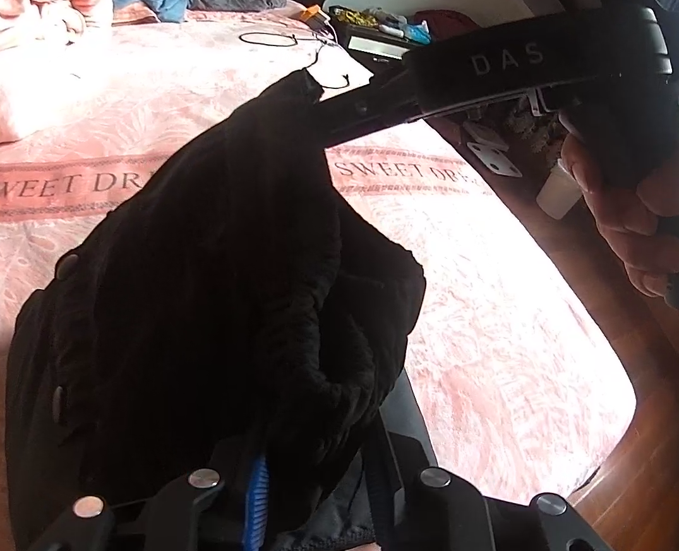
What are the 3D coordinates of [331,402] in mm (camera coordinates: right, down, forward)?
(-2, 32, 95)

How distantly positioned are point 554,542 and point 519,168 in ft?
8.106

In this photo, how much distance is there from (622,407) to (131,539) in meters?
0.655

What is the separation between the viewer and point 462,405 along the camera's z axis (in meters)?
0.386

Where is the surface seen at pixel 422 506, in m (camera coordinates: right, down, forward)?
(0.018, 0.047, 0.069)

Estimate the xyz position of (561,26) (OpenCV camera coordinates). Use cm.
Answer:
(6.1, -6.9, 7.7)

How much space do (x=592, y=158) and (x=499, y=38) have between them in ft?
0.244

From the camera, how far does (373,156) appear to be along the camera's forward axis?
690 mm

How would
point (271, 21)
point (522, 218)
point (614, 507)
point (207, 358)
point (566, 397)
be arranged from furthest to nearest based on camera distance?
point (522, 218) → point (271, 21) → point (614, 507) → point (566, 397) → point (207, 358)

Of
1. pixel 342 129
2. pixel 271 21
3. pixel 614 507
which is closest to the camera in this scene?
pixel 342 129

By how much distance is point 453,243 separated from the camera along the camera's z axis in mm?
585

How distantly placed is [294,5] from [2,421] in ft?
5.660

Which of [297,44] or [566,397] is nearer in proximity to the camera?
[566,397]

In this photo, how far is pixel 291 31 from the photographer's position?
121.6cm

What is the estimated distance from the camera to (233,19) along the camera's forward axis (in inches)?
46.75

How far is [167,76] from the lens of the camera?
0.733 m

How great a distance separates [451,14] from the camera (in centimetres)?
178.5

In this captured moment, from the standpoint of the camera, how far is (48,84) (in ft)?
1.716

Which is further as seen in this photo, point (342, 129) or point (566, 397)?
point (566, 397)

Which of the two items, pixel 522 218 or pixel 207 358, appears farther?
pixel 522 218

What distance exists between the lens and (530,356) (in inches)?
18.54

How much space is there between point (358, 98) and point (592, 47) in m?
0.079

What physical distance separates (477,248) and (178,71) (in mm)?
753
